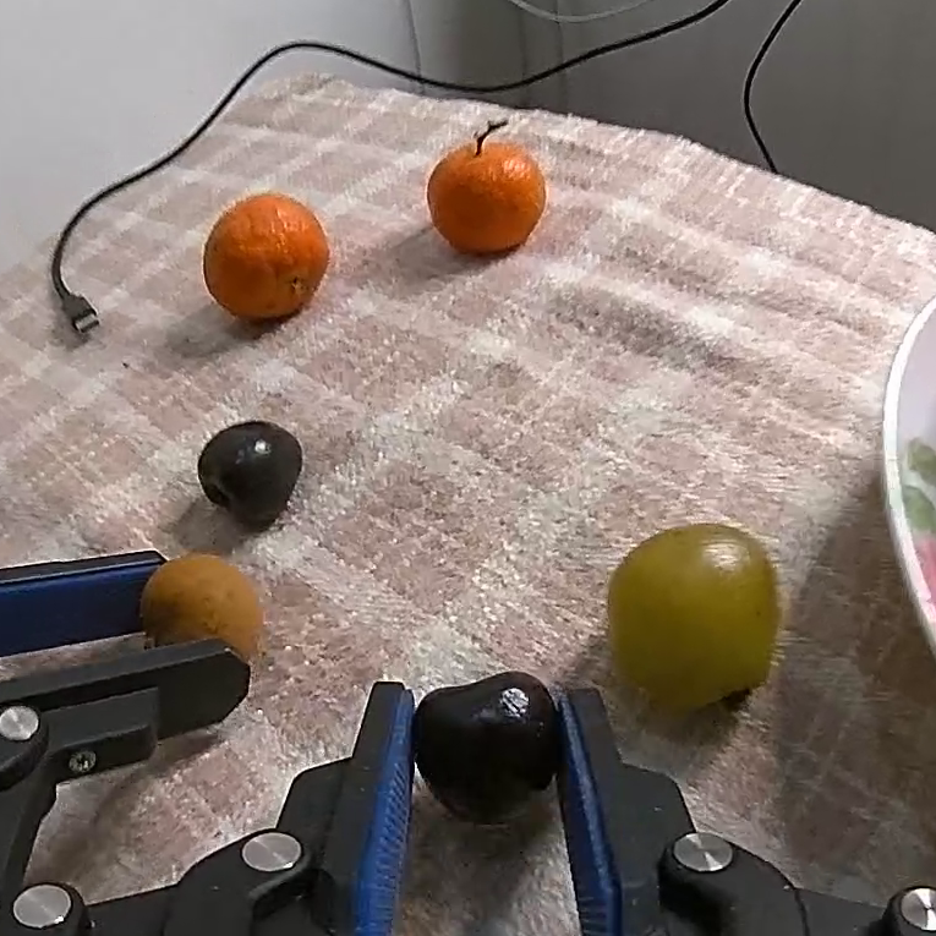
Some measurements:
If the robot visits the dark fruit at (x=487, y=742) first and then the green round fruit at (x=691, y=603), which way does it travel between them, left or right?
right
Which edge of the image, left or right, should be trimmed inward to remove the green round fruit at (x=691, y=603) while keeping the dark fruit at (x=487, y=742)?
right
